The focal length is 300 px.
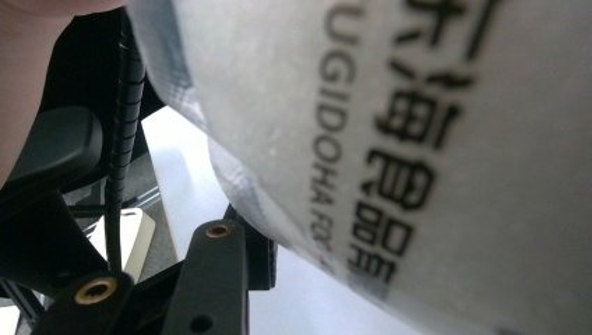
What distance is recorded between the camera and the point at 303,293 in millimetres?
198

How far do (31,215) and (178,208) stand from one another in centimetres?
11.5

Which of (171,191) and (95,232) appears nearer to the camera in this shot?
(171,191)

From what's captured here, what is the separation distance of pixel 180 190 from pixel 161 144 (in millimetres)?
78

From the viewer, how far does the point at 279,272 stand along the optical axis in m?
0.21

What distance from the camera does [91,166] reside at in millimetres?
229

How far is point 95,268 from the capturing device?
12.61 inches

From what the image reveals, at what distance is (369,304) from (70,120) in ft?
0.88

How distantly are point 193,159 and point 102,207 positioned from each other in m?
1.08

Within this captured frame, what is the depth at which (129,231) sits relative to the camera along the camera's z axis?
1.05 metres

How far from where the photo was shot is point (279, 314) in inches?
7.66

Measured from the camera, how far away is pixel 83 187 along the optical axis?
1332 mm

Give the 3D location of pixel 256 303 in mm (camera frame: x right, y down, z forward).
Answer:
(-26, 92, 204)

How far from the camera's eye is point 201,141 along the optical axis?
315 millimetres

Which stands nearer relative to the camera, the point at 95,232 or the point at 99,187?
the point at 95,232

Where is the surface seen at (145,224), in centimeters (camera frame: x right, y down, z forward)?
(-54.5, 20.8, 110.2)

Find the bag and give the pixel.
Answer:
(420, 140)

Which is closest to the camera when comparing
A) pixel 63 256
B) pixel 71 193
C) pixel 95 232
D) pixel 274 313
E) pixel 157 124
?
pixel 274 313
